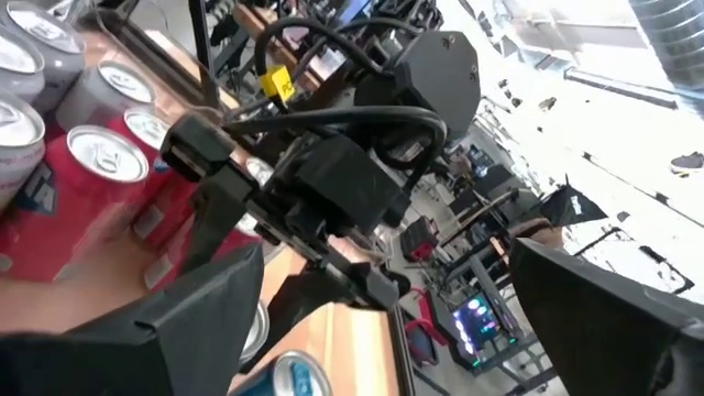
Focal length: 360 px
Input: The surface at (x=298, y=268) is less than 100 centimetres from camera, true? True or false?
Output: True
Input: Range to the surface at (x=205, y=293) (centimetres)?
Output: 7.2 centimetres
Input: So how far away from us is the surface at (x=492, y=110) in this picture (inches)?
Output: 199.2 inches
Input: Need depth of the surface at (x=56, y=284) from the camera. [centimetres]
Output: 29.1 centimetres
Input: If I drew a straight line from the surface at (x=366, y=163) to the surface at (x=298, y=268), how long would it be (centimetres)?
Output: 41.9 centimetres
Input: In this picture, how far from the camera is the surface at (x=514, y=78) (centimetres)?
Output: 491.7 centimetres
